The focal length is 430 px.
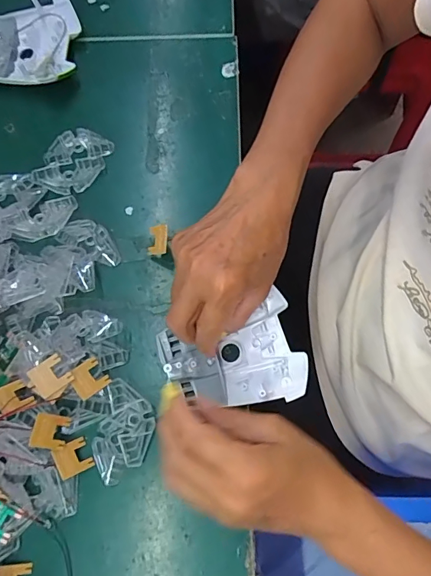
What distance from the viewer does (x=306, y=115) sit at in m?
0.334

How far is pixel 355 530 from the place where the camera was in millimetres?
259

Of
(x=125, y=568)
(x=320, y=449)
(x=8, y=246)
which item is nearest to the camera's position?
(x=320, y=449)

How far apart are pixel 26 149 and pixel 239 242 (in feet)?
0.862

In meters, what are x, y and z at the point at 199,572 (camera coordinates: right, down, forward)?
(-0.011, 0.210, 0.305)

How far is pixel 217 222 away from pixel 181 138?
161 mm

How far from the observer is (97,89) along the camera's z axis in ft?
1.439

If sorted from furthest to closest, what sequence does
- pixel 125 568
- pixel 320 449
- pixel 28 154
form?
1. pixel 28 154
2. pixel 125 568
3. pixel 320 449

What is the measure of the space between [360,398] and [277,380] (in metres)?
0.137

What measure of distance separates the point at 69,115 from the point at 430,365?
16.24 inches

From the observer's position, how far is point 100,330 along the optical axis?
350 millimetres

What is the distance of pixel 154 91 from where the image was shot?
444 mm

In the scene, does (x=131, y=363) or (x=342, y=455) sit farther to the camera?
(x=342, y=455)

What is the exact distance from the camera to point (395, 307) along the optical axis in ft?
1.216

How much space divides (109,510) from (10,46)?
46.1 centimetres

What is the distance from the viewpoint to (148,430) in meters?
0.338

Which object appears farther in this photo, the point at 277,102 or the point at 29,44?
the point at 29,44

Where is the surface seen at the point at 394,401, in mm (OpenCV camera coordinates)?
(172, 109, 400)

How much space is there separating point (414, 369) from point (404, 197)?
0.155 metres

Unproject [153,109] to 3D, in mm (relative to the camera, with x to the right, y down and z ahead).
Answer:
(-61, -177, 439)

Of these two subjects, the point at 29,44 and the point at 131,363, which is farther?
the point at 29,44

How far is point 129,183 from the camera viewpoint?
0.415m

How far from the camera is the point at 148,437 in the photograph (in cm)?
33.6
